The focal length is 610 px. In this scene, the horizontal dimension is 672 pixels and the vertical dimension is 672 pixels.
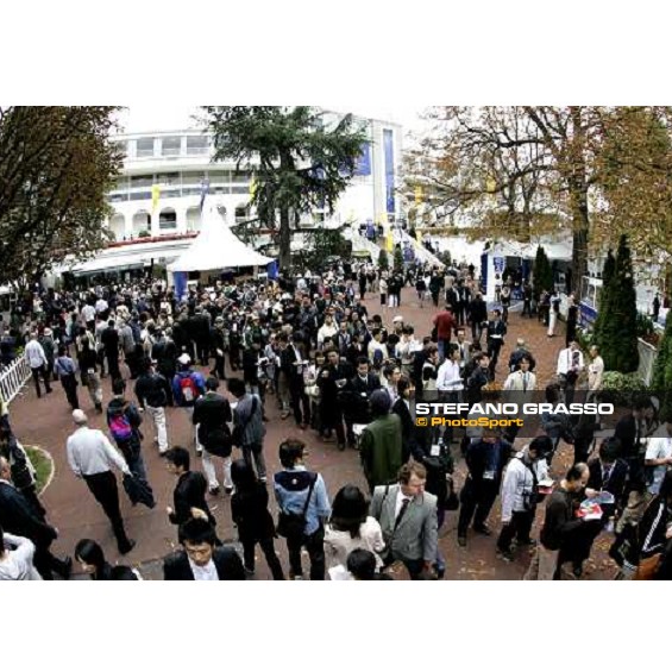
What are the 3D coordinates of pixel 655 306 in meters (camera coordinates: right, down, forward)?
(6.98, -0.65, 13.24)

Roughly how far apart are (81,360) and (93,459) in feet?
10.0

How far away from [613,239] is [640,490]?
5968 mm

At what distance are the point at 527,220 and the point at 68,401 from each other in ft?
36.7

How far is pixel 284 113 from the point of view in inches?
676

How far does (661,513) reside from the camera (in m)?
4.31

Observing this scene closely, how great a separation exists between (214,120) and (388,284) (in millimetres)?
6954

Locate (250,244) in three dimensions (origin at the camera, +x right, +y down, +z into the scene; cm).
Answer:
(-255, -273, 1812)

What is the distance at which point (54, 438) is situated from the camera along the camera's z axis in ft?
20.5

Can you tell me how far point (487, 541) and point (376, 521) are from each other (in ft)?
5.69

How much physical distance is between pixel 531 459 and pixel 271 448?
3238 millimetres

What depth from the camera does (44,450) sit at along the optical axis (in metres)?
6.14

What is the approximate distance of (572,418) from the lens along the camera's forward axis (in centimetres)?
605

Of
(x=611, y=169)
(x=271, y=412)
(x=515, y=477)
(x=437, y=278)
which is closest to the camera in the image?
(x=515, y=477)

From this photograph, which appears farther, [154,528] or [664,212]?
[664,212]

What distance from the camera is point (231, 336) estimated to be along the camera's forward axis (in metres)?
9.43

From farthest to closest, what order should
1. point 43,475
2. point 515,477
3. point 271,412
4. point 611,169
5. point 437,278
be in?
point 437,278
point 611,169
point 271,412
point 43,475
point 515,477

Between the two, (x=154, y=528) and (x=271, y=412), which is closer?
(x=154, y=528)

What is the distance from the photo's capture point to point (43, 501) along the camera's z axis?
5.84 meters

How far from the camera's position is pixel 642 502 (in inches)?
196

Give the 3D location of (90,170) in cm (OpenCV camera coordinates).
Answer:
(-410, -276, 1020)

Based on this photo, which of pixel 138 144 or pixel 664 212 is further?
pixel 138 144

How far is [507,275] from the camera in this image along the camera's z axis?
17603 millimetres
